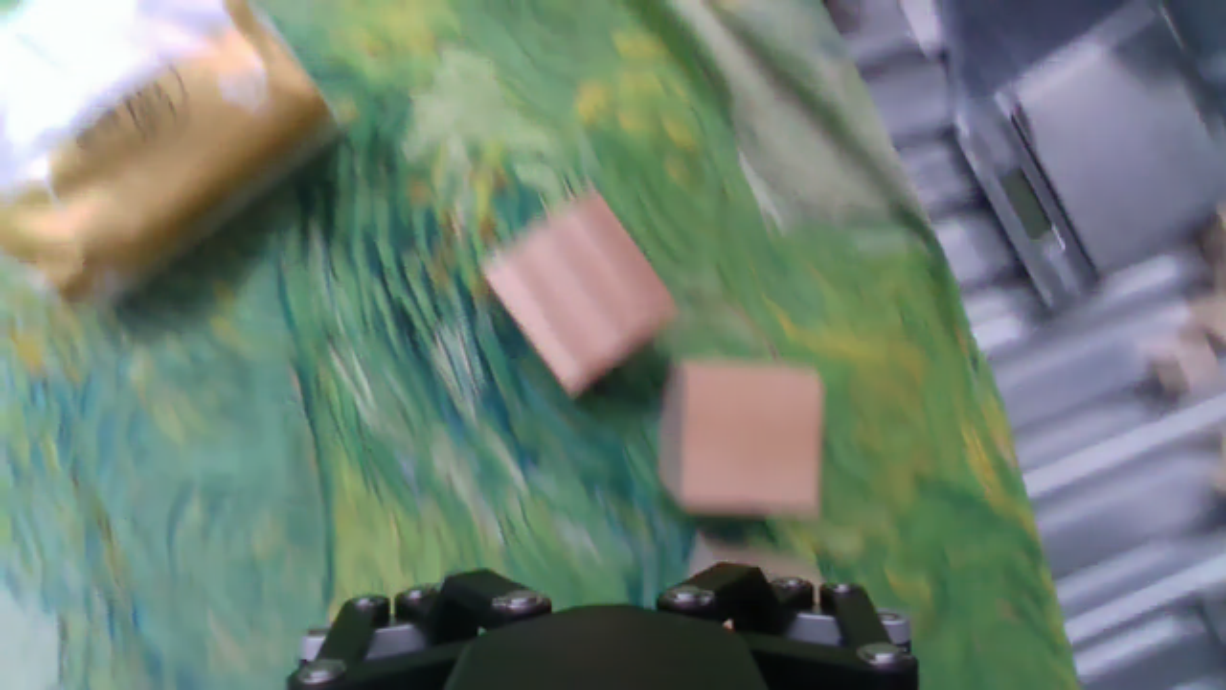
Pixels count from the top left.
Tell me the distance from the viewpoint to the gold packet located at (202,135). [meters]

Somewhere near 0.321 m.

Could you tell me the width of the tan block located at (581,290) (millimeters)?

I'd say 57 mm.

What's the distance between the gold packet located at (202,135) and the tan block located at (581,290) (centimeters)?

Somewhere around 15.2 cm.

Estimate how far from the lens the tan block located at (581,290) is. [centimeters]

Somewhere near 34.8 cm.

